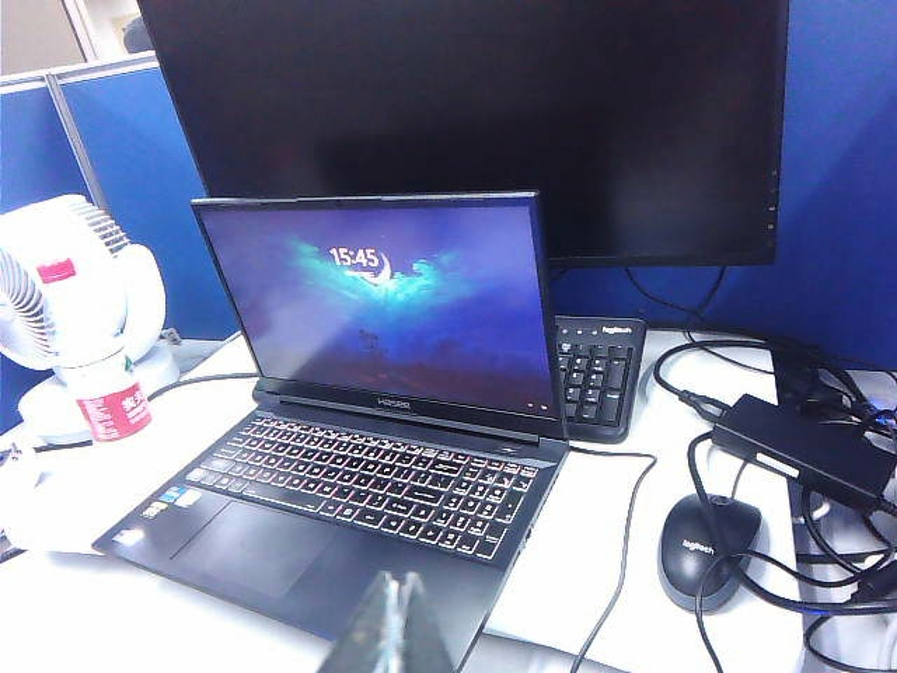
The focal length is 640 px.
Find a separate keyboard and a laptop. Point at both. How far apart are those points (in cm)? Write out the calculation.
Separate keyboard: at (599, 349), depth ≈ 66.0 cm
Laptop: at (400, 449), depth ≈ 61.3 cm
Gap in the image plane ≈ 22.3 cm
Depth gap = 66.0 - 61.3 = 4.7 cm
Distance = sqrt(gap in the image plane^2 + depth gap^2) = sqrt(22.3^2 + 4.7^2) = 22.8 cm
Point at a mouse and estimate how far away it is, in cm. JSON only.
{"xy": [687, 553], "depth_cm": 43.2}
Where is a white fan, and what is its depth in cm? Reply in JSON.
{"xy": [81, 293], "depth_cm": 63.8}
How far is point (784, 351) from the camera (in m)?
0.723
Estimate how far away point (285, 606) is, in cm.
46.8
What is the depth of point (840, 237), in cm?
68.2
